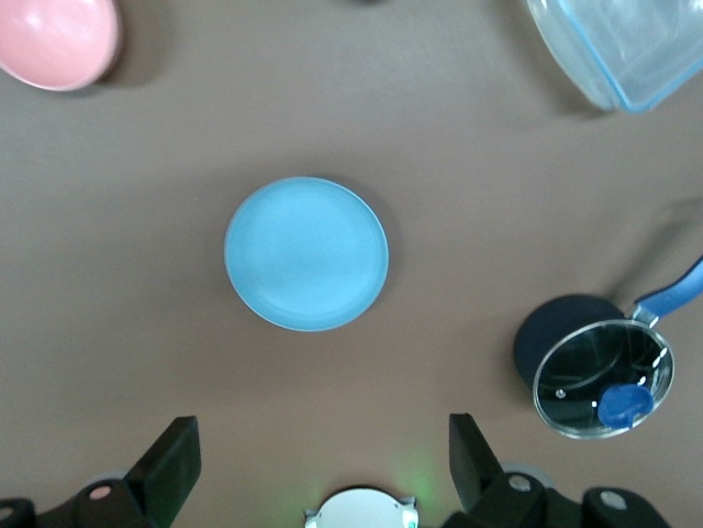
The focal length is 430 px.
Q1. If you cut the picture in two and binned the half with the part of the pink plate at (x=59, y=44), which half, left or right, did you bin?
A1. left

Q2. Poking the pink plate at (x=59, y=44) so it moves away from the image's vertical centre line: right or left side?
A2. right

